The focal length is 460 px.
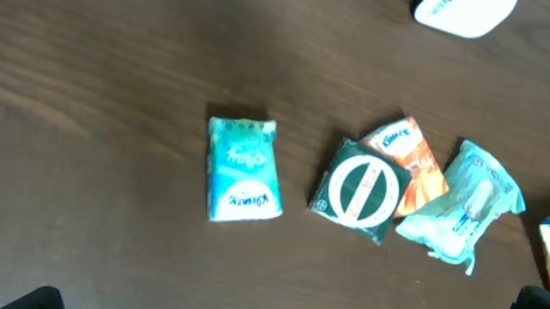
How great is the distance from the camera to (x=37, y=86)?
0.331 m

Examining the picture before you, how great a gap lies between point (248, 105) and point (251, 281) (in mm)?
141

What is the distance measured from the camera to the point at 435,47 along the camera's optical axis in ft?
1.513

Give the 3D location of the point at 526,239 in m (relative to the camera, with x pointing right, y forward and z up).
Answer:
(0.250, 0.448, -0.084)

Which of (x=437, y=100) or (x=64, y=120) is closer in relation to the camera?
(x=64, y=120)

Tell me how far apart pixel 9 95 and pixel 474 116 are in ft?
1.353

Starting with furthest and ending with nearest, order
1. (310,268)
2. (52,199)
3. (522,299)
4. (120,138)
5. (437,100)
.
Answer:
(437,100)
(310,268)
(120,138)
(52,199)
(522,299)

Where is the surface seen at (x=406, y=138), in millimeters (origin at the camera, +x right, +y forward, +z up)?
(112, 388, 13)

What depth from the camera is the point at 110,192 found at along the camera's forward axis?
33.2 centimetres

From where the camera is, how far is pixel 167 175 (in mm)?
347

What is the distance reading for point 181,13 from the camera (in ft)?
1.243

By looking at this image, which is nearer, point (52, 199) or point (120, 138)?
point (52, 199)

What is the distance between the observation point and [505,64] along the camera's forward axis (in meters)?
0.490

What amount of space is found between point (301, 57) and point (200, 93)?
9.8cm

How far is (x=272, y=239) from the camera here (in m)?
0.363

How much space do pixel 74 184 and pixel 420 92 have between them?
0.318 meters

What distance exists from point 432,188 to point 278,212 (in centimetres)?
13.9

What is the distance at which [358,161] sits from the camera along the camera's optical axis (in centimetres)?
35.6

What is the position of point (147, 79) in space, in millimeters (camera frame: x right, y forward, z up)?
(-99, 358, 58)

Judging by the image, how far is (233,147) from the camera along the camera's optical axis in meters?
0.333

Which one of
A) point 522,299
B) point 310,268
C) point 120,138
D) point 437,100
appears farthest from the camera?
point 437,100

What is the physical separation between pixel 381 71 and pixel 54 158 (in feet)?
0.952

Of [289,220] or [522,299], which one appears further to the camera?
[289,220]
